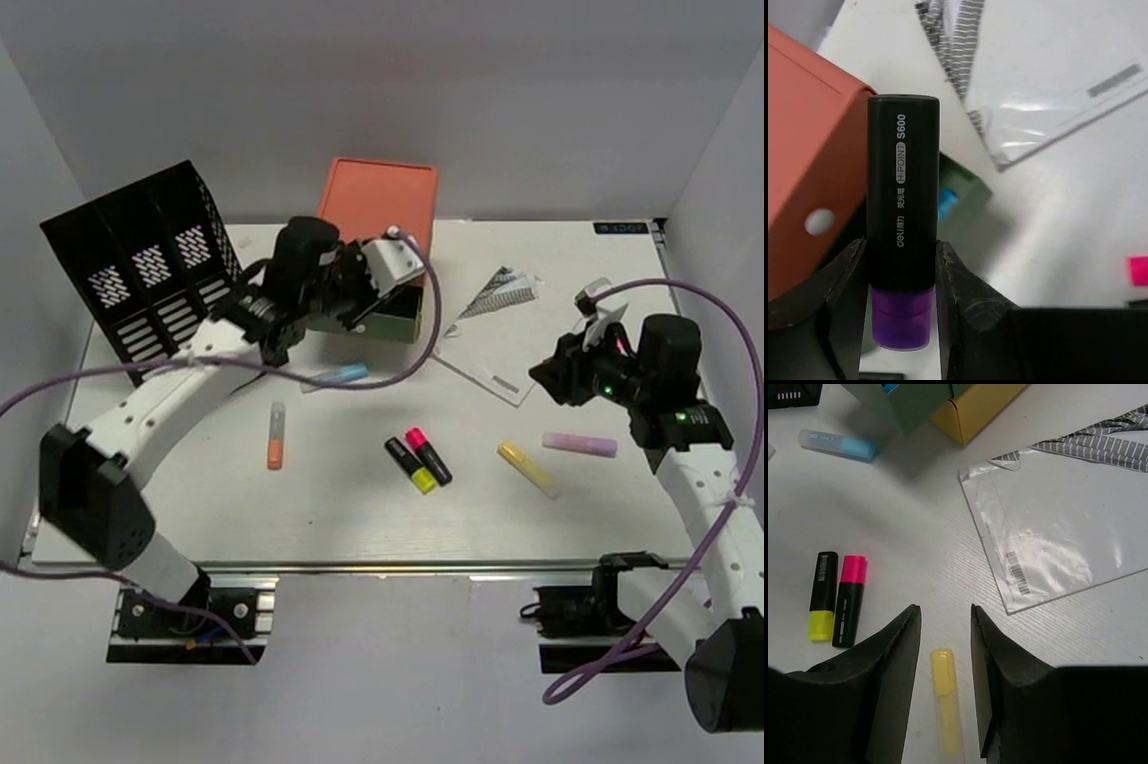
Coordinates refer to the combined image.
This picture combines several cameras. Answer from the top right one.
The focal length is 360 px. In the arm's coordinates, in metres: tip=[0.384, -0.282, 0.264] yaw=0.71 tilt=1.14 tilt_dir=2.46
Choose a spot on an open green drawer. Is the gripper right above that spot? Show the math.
Open green drawer: pixel (964, 199)
Where the gripper would land: (902, 250)
Offset right in the image: about -0.001 m
Offset up in the image: about 0.046 m
Image right, in the arm's axes = (cos(yaw), sin(yaw)) = (cos(0.71), sin(0.71)) = (0.758, 0.652)
Image up, in the arm's axes = (-sin(yaw), cos(yaw)) = (-0.652, 0.758)
Move = offset right * image right + offset up * image up = -0.001 * (0.758, 0.652) + 0.046 * (-0.652, 0.758) = (-0.031, 0.034) m
New position = tip + move = (0.384, -0.282) + (-0.031, 0.034) = (0.353, -0.248) m
Length of the move = sqrt((-0.031)^2 + 0.034^2) = 0.046 m
Lined up (within 0.02 m)? 0.046 >= 0.02, so no
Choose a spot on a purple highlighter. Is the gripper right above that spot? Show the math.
Purple highlighter: pixel (901, 188)
Where the gripper would land: (902, 250)
Offset right in the image: about 0.011 m
Offset up in the image: about 0.018 m
Image right, in the arm's axes = (cos(yaw), sin(yaw)) = (cos(0.71), sin(0.71)) = (0.758, 0.652)
Image up, in the arm's axes = (-sin(yaw), cos(yaw)) = (-0.652, 0.758)
Move = offset right * image right + offset up * image up = 0.011 * (0.758, 0.652) + 0.018 * (-0.652, 0.758) = (-0.003, 0.021) m
New position = tip + move = (0.384, -0.282) + (-0.003, 0.021) = (0.381, -0.261) m
Length of the move = sqrt((-0.003)^2 + 0.021^2) = 0.021 m
Lined up (within 0.02 m)? 0.021 >= 0.02, so no
